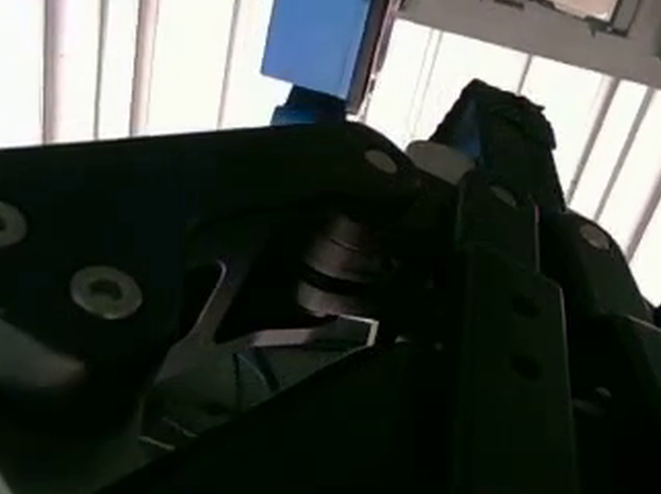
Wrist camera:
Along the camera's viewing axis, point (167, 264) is 8.2 centimeters out.
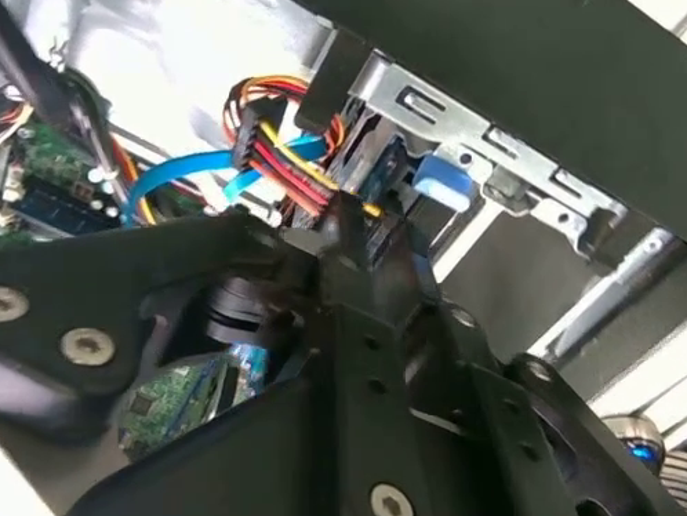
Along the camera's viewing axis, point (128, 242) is 9.0 centimeters out.
